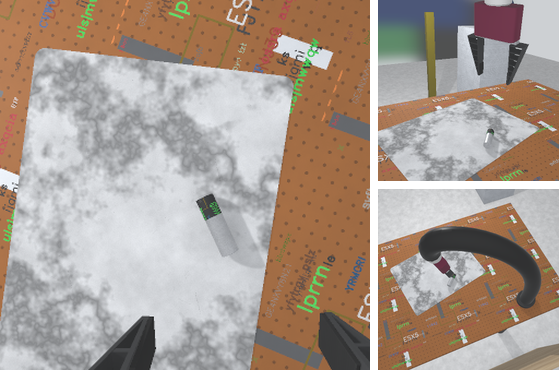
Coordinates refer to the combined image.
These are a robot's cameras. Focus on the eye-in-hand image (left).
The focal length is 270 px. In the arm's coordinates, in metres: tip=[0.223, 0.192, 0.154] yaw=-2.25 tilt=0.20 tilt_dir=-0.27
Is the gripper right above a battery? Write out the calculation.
Battery: pixel (217, 225)
Where the gripper would land: (235, 252)
Gap right in the image ≈ -0.019 m
Gap up in the image ≈ 0.033 m
Image right, in the arm's axes = (cos(yaw), sin(yaw)) = (cos(-2.25), sin(-2.25)) = (-0.628, -0.778)
Image up, in the arm's axes = (-sin(yaw), cos(yaw)) = (0.778, -0.628)
Move = gap right · image right + gap up · image up = -0.019 · (-0.628, -0.778) + 0.033 · (0.778, -0.628) = (0.038, -0.006) m
Target = tip + move = (0.223, 0.192) + (0.038, -0.006) = (0.261, 0.186) m
Distance to move = √(0.038² + (-0.006)²) = 0.038 m
Lined up (within 0.02 m)? 0.038 ≥ 0.02, so no
